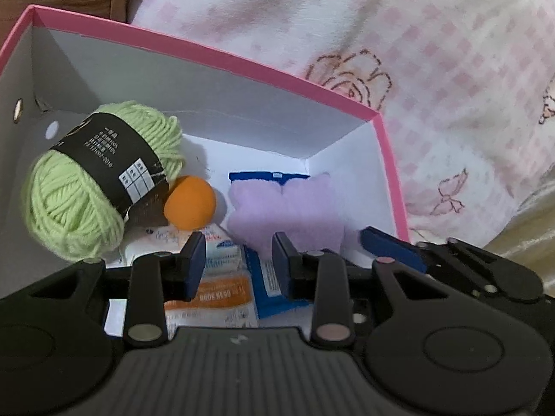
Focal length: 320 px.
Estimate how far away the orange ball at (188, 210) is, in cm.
22.7
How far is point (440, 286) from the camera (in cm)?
7.2
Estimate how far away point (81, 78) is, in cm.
20.3
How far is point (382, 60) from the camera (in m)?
0.252
